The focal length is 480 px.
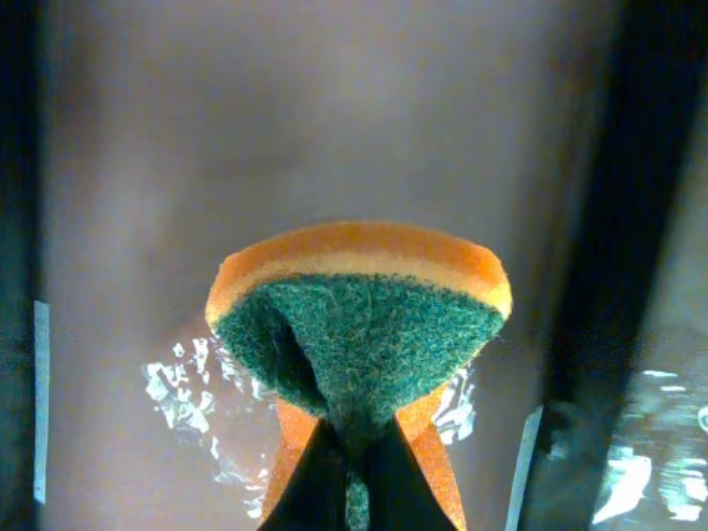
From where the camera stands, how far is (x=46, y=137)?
14.3 cm

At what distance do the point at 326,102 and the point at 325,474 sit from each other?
0.106 m

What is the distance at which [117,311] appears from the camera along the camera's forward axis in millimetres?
155

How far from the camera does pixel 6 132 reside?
142 millimetres

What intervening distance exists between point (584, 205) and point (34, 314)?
7.01 inches

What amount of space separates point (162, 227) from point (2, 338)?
0.053m

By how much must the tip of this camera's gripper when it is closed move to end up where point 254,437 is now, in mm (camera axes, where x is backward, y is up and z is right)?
(-68, -24, -35)

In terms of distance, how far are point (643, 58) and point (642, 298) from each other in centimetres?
7.5

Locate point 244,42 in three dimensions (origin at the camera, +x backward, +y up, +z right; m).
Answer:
(-0.138, 0.064, -0.032)

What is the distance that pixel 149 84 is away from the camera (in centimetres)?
14.0

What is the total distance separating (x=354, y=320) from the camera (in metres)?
0.075

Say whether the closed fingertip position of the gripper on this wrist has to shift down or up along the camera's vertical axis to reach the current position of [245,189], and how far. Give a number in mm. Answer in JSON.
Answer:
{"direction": "up", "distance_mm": 57}

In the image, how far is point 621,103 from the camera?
0.142m

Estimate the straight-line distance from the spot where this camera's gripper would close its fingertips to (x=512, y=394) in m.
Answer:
0.085

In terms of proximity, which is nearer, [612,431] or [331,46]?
[331,46]

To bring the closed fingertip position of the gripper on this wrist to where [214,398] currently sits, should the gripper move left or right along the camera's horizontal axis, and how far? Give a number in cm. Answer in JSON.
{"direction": "left", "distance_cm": 4.7}

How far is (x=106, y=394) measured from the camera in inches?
6.33

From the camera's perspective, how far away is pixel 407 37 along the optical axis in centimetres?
13.8

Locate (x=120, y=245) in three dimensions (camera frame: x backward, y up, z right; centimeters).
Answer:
(-15.0, 0.6, -7.3)

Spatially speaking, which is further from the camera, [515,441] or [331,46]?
[515,441]

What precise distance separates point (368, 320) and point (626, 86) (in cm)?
12.0

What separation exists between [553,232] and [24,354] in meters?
0.168

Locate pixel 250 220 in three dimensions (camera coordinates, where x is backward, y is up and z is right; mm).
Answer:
(-149, 14, -32)

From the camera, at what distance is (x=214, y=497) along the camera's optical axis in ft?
0.549

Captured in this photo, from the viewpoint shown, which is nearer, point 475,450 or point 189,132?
point 189,132
